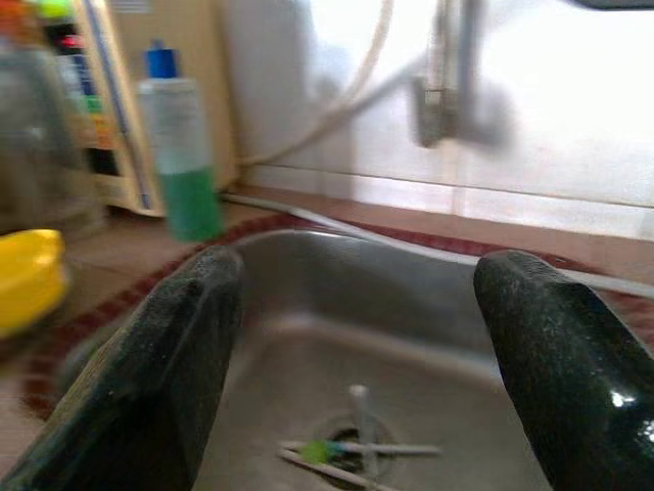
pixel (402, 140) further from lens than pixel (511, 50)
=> yes
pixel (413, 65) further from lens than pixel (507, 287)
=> yes
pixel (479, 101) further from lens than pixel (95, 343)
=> yes
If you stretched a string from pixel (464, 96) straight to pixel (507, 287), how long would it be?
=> 398 millimetres or so.
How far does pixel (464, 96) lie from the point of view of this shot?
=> It's 432 millimetres away.
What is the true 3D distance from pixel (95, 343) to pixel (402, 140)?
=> Estimated: 376 millimetres.
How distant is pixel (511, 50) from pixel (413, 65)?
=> 98 millimetres
